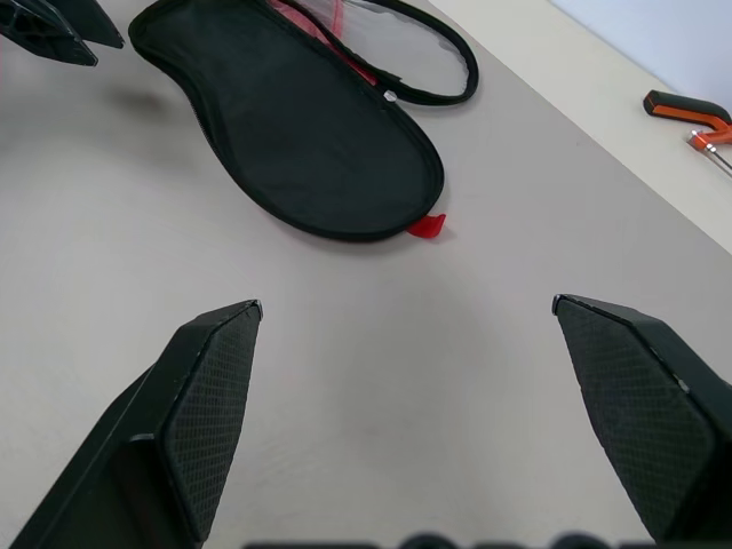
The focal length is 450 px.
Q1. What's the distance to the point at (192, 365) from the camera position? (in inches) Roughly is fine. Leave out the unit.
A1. 3

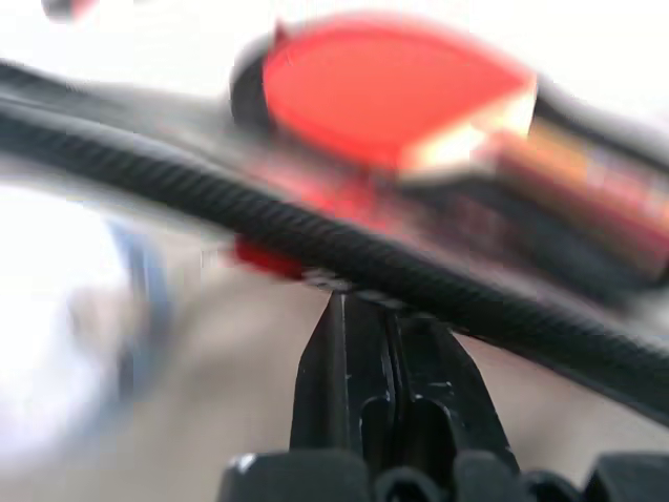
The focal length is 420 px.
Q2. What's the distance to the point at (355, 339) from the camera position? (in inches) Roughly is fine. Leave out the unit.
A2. 3

